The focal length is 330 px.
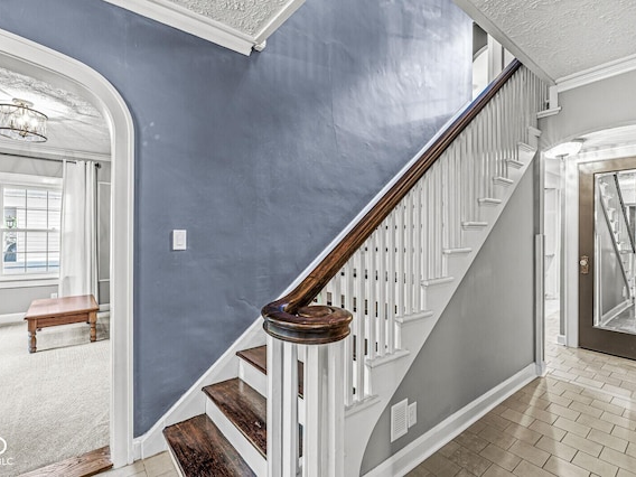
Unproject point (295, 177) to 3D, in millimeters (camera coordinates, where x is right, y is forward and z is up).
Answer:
(-171, 2399, 444)

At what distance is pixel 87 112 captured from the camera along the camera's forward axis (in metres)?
3.39

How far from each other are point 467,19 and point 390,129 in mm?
1976

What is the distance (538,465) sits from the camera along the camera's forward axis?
1895 mm

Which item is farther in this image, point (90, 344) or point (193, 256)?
point (90, 344)

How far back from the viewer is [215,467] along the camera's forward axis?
5.03 feet

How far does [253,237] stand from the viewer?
85.5 inches

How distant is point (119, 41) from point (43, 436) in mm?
2330

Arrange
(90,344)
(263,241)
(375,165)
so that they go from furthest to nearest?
1. (90,344)
2. (375,165)
3. (263,241)

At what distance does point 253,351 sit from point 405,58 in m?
2.99

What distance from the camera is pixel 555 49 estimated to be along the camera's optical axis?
2284mm

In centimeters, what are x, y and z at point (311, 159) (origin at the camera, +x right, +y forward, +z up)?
(-5, 251, 60)

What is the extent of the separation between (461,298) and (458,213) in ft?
1.86

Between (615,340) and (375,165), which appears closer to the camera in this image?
(375,165)

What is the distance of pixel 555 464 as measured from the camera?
1.91 m

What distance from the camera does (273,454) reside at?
1171 millimetres

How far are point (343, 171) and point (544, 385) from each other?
2.53 meters

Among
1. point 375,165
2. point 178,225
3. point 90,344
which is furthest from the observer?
point 90,344

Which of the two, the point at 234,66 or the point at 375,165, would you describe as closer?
the point at 234,66

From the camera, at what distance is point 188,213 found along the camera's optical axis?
1904 mm

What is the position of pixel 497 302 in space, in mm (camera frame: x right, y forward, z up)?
(1369, 2583, -492)

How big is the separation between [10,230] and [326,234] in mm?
4738

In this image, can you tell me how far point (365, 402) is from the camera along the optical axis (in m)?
1.52
